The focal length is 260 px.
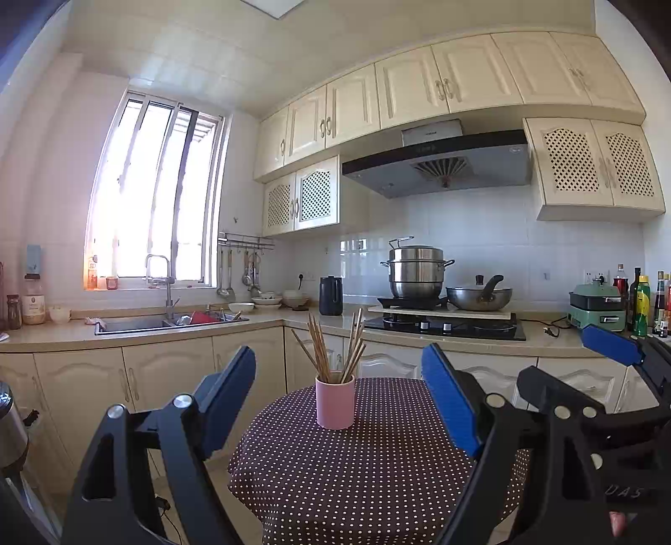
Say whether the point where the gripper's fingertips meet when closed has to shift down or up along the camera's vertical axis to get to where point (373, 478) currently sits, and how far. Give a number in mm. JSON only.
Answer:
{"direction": "down", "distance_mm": 273}

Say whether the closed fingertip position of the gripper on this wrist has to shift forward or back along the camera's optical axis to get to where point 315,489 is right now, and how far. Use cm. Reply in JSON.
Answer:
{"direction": "forward", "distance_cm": 15.8}

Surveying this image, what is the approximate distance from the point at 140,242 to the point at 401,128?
5.361 feet

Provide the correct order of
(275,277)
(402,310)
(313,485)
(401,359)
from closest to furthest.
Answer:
1. (313,485)
2. (401,359)
3. (402,310)
4. (275,277)

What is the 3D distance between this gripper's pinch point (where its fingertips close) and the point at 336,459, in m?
0.363

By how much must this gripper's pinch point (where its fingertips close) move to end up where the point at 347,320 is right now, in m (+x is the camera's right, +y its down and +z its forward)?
(0.053, 0.169, 1.216)

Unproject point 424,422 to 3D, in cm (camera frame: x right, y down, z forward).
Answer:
(18.7, 30.4, 47.6)

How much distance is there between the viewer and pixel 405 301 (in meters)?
1.139

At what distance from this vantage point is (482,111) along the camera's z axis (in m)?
0.835

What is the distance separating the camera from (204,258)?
5.322ft

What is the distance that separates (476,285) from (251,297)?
1.481 m

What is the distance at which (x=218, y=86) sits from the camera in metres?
1.284

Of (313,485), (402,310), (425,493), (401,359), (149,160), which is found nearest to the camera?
(425,493)

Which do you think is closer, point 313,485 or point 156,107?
point 313,485

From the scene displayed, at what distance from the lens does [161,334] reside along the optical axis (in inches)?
32.99

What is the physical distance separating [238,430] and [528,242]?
178.3cm

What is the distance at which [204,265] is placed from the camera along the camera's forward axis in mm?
1625

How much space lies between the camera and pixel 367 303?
5.687 ft

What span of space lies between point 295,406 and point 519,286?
1227 mm

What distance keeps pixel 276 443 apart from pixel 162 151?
182.1cm

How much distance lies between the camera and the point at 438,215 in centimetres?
140.9

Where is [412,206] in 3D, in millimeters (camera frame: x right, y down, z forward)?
(463, -465, 1514)

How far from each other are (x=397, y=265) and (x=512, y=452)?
3.820 feet

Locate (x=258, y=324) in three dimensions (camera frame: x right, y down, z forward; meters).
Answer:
(-0.391, 0.213, 1.229)

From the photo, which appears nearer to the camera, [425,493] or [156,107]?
[425,493]

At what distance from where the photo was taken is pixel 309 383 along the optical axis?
1262mm

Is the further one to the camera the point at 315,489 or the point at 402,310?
the point at 402,310
